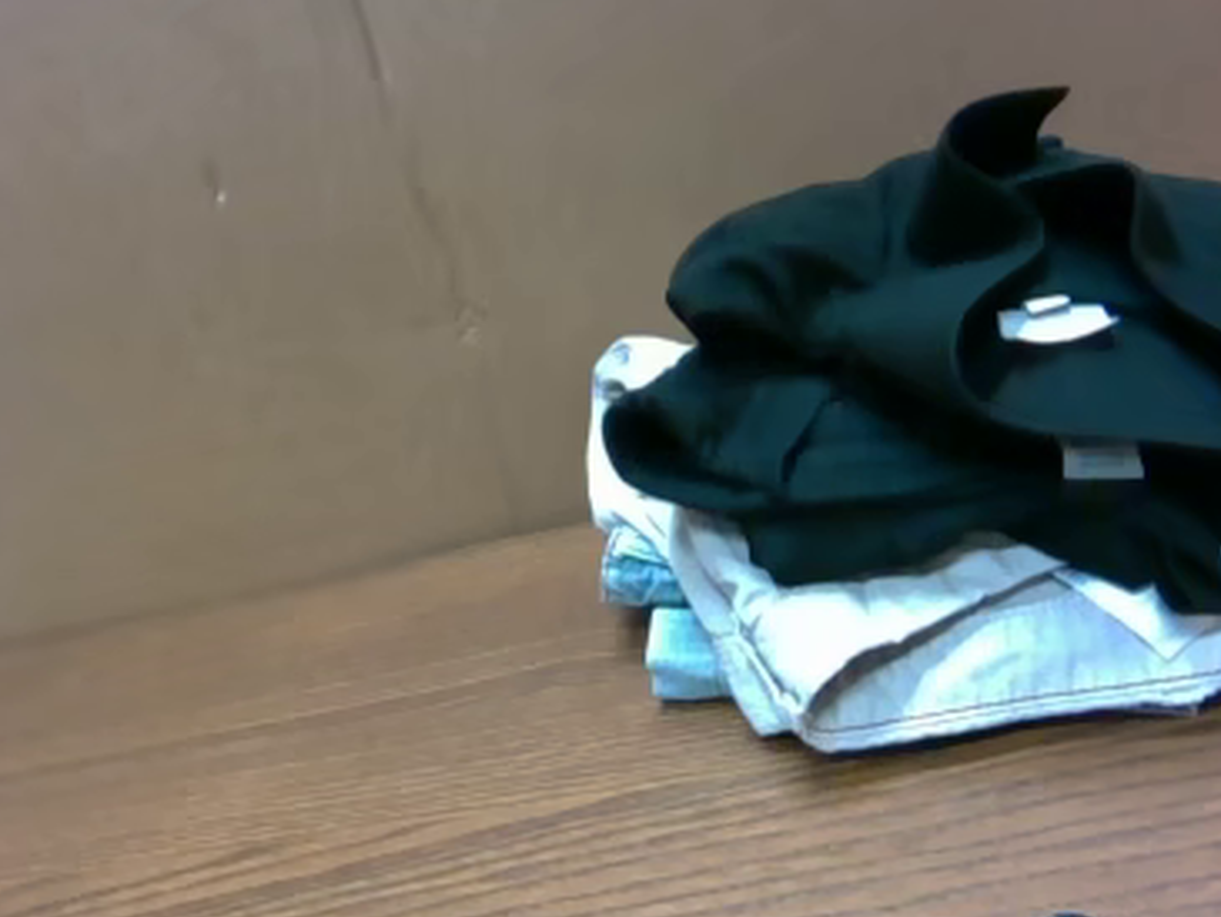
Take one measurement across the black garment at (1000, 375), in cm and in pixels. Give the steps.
Physical size ≈ 14.1 cm
Edge pixels: (990, 530), (1020, 96)
Apparent size = √((1020 − 990)² + (530 − 96)²) = 435 px
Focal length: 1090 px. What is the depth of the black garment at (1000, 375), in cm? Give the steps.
Depth = focal length × physical size / apparent size = 1090 × 14.1 / 435 = 35.3 cm
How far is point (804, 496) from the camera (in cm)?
36.1
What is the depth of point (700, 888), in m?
0.356
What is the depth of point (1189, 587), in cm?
33.4
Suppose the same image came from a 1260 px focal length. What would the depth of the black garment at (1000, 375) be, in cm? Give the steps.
Depth = focal length × physical size / apparent size = 1260 × 14.1 / 435 = 40.8 cm
